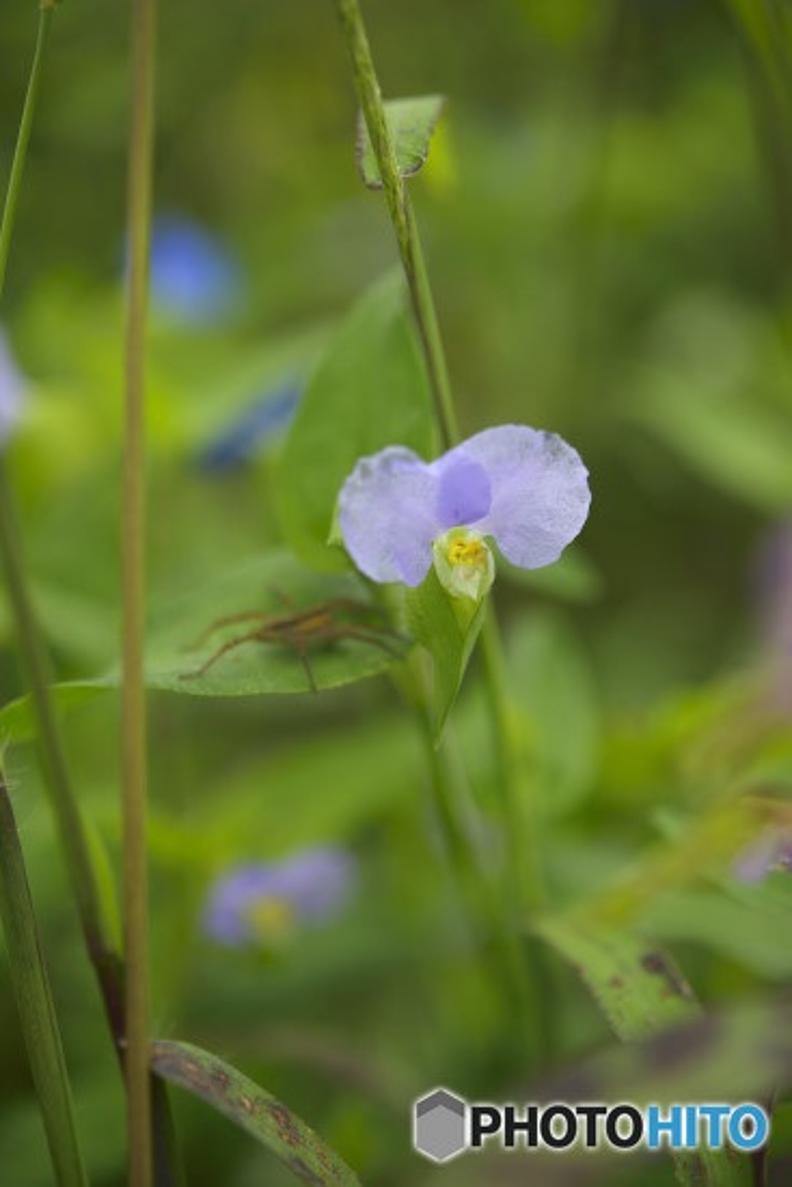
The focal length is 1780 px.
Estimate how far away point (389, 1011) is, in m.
0.24
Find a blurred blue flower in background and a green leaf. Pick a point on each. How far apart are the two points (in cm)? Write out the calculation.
Blurred blue flower in background: at (279, 896), depth ~ 22.6 cm
Green leaf: at (352, 417), depth ~ 16.5 cm
Offset across the image ~ 5.6 cm
Depth offset = 22.6 - 16.5 = 6.1 cm
Straight-line distance = sqrt(offset across the image**2 + depth offset**2) = sqrt(5.6**2 + 6.1**2) = 8.3 cm
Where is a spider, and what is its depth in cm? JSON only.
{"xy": [301, 631], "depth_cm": 15.9}
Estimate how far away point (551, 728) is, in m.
0.21
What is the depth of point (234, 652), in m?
0.16
